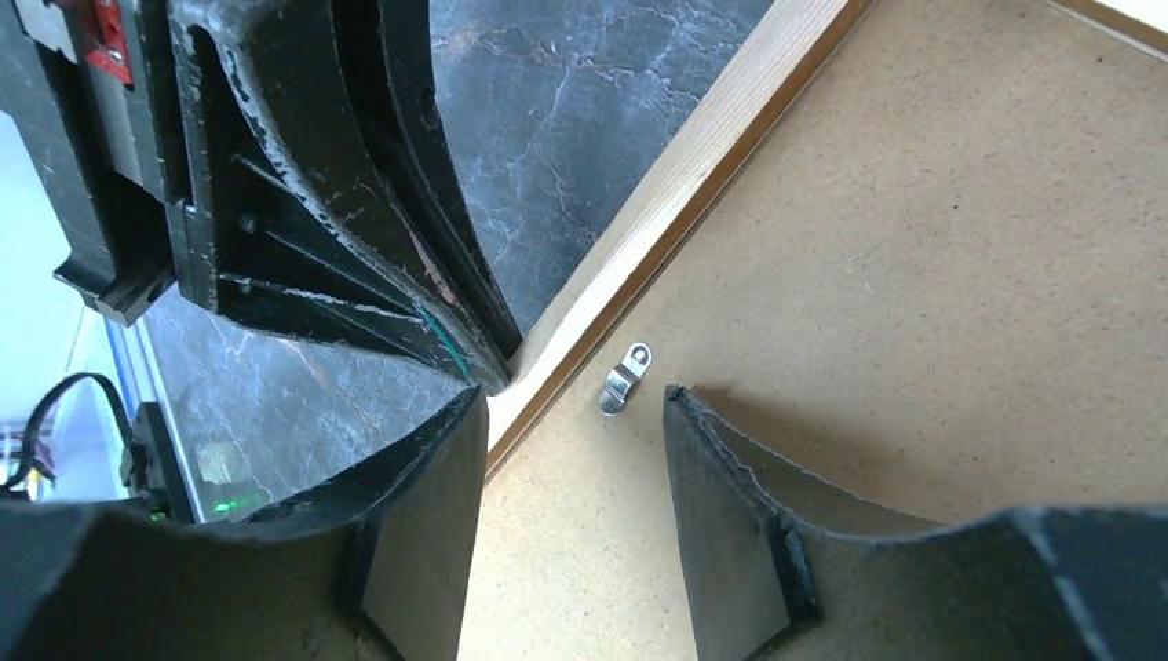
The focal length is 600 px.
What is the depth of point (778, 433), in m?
0.137
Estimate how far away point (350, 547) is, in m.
0.061
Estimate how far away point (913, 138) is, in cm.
12.0
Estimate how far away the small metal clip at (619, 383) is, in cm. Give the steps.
Physical span ≈ 2.3 cm
Endpoints: (602, 412), (644, 344)
Span in the image = √((644 − 602)² + (412 − 344)²) = 80 px
Depth = focal length × physical span / span in the image = 600 × 2.3 / 80 = 17.2 cm
